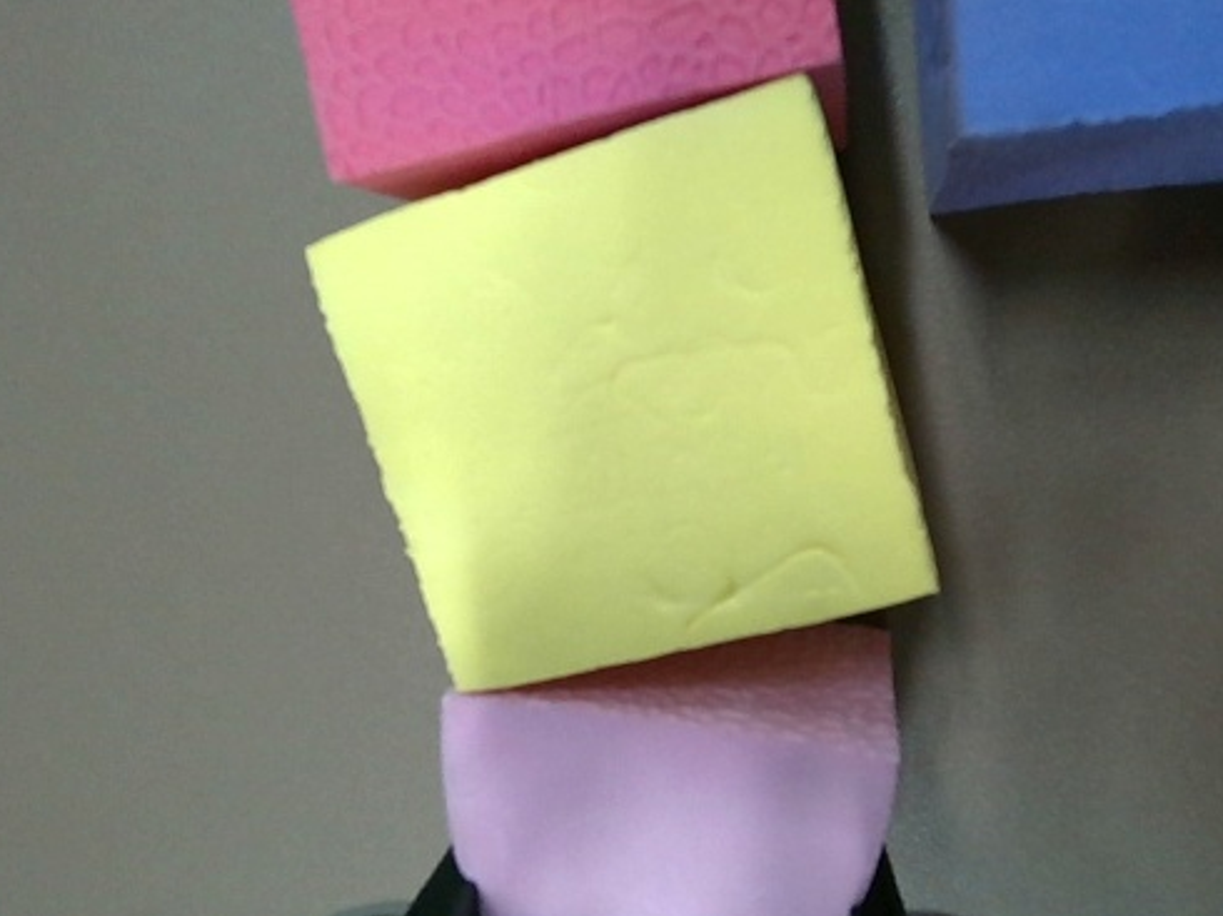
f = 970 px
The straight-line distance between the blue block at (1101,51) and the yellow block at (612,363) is 6.0 cm.
